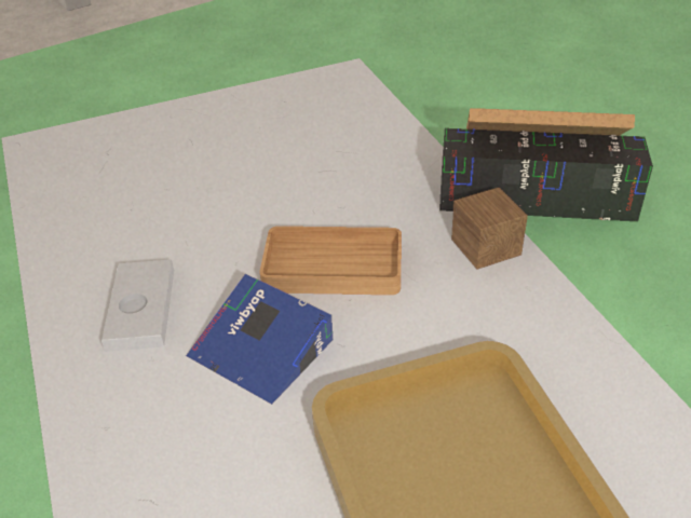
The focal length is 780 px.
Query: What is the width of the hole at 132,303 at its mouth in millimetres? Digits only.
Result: 17
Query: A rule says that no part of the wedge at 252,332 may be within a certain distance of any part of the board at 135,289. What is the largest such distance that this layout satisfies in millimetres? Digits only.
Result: 16
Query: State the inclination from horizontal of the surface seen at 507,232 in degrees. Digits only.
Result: 90
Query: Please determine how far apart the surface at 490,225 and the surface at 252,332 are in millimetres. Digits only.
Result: 161
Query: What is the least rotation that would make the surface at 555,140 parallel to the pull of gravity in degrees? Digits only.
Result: 90
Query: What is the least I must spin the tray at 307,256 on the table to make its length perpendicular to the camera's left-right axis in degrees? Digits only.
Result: 85
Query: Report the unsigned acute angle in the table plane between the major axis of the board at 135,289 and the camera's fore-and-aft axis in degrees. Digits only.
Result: 3
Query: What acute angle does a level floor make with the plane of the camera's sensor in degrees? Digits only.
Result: 49
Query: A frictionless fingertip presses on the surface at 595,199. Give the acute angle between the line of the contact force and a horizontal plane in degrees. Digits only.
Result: 0
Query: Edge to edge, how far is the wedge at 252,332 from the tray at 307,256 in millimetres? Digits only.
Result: 10
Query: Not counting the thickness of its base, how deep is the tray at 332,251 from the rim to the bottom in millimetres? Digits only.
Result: 11
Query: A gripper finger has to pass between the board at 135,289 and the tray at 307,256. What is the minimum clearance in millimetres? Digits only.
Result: 58
